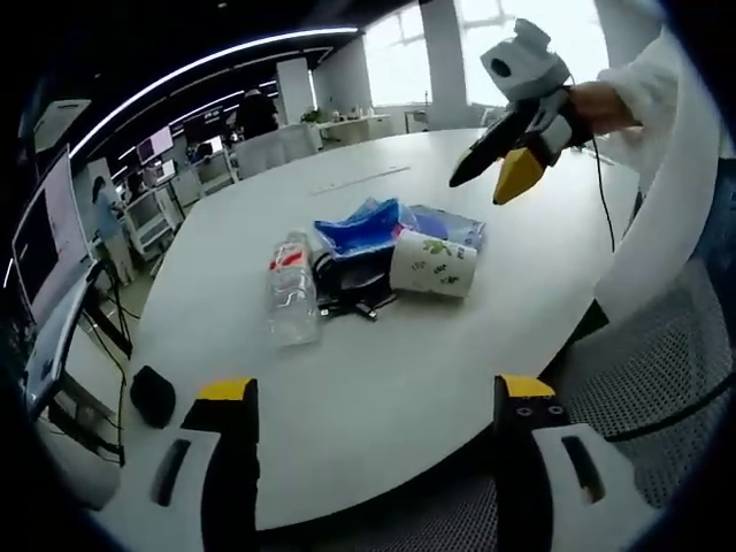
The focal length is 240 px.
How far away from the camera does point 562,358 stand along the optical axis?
177mm

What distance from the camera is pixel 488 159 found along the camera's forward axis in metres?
0.21

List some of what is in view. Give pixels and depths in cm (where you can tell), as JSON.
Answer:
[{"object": "thin pale strip", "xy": [359, 177], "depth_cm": 62.4}, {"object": "grey mesh chair", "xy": [656, 368]}, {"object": "blue packet", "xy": [368, 224], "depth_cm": 32.2}, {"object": "clear plastic bottle", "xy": [293, 288]}, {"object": "white paper cup", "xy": [431, 265], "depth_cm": 23.1}, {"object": "black cable", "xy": [351, 301]}]

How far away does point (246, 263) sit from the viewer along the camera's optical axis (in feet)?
1.22

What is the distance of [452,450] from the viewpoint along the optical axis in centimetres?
14.0

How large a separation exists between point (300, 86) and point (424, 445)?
255.62 inches

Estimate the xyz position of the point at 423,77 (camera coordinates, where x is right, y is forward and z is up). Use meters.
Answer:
(0.685, 2.600, 2.830)

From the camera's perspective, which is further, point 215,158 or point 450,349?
point 215,158

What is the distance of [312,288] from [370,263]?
0.09 metres

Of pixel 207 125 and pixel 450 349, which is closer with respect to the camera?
pixel 450 349

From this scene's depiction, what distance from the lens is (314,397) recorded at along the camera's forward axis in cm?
19.0

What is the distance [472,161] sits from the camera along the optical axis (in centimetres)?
21.2

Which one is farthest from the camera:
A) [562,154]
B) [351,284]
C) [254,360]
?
[562,154]

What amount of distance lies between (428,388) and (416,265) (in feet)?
0.38

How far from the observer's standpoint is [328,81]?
4574 millimetres

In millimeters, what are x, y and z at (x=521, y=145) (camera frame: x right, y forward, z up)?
(112, 143, 99)

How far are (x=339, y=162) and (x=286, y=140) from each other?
1.896 feet

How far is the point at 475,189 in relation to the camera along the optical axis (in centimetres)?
48.7
